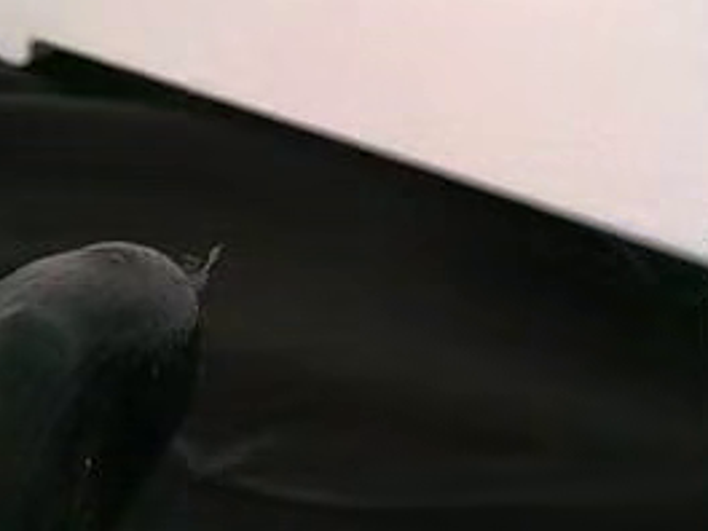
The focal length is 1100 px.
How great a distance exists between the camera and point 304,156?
1.232 ft

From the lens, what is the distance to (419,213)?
13.04 inches

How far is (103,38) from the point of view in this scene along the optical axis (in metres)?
0.419

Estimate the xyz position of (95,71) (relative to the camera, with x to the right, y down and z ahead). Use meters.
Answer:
(-0.111, -0.083, 0.466)

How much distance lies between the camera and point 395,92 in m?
0.326

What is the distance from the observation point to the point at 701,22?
0.786ft

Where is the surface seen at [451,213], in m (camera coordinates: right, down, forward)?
(0.030, -0.016, 0.328)

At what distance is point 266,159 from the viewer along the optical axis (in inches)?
14.95

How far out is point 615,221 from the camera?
0.297 m

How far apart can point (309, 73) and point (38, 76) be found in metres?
0.181

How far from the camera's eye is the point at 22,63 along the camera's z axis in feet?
1.577

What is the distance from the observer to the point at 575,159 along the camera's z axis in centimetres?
29.3

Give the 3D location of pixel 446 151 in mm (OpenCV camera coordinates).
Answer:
(28, -34, 327)
